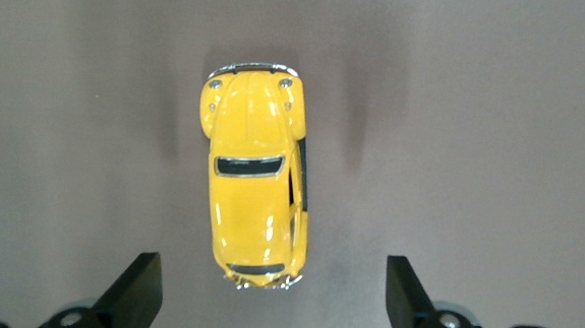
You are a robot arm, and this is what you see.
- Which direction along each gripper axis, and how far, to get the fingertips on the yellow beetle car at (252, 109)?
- Left 1.0 centimeters, then up 6.4 centimeters, then forward 0.9 centimeters.
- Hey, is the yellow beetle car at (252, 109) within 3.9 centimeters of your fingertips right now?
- No.
